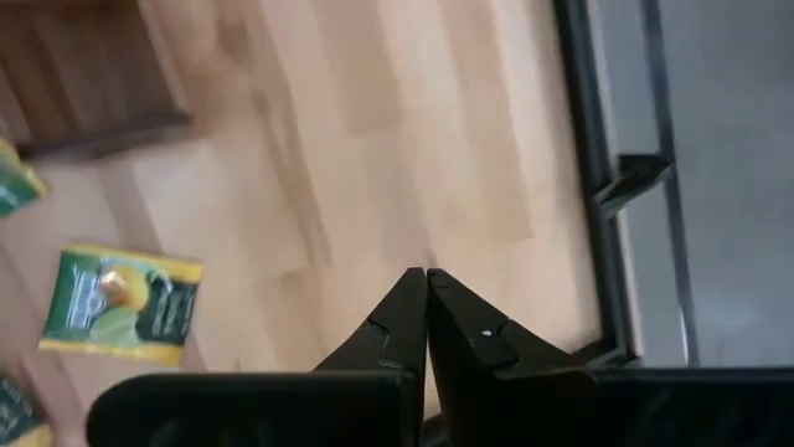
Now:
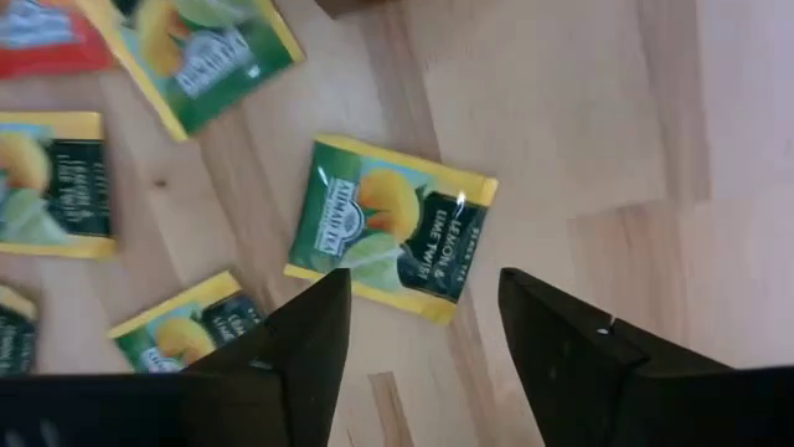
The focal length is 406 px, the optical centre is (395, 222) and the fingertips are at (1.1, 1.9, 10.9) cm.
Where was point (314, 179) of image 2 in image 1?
[63, 276]
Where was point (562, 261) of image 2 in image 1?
[253, 310]
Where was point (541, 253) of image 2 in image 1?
[239, 307]
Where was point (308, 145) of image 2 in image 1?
[57, 252]
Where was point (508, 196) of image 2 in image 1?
[211, 274]
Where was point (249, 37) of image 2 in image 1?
[3, 181]
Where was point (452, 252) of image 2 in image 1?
[175, 314]
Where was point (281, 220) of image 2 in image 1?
[35, 307]
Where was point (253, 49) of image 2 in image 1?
[8, 187]
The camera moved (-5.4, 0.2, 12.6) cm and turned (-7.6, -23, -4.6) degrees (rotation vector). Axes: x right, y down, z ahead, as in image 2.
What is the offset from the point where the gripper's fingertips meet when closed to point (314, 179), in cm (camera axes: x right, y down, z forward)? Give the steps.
In image 1: (63, 276)
Lens distortion: small, but the point shifts too little to triangulate reliably
Depth by eye: about 16.9 cm
Right of the camera = (x - centre x) * depth / focal length = (314 - 395) * 16.9 / 406 = -3.4 cm
Down from the camera = (y - centre y) * depth / focal length = (179 - 222) * 16.9 / 406 = -1.8 cm
From the fingertips = (right, down, depth) - fingertips = (-3.4, -1.8, 16.9) - (1.1, 1.9, 10.9) = (-4.5, -3.7, 6.0) cm
If I closed now, would that point be between the fingertips? no
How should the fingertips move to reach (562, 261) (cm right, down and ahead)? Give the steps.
In image 1: (253, 310)
Lens distortion: small
Without the rotation = (253, 310) rotated by (7.6, 23, 4.6) degrees = (418, 247)
Parallax in x = 418 - 562 = -144 px
Pixels from centre = 418 - 395 = 23 px
Depth = (focal length * move right - pixels from centre * move ahead) / parallax = (406 * (-5.4) - 23 * 12.6) / (-144) = (-2192.4 - 289.8) / (-144) = -2482.2 / (-144) = 17.2 cm
Right of the camera = (x - centre x) * depth / focal length = (562 - 395) * 17.2 / 406 = 7.1 cm
Down from the camera = (y - centre y) * depth / focal length = (261 - 222) * 17.2 / 406 = 1.7 cm
From the fingertips = (right, down, depth) - fingertips = (7.1, 1.7, 17.2) - (1.1, 1.9, 10.9) = (6.0, -0.2, 6.3) cm
If I closed now, would that point be between the fingertips? no
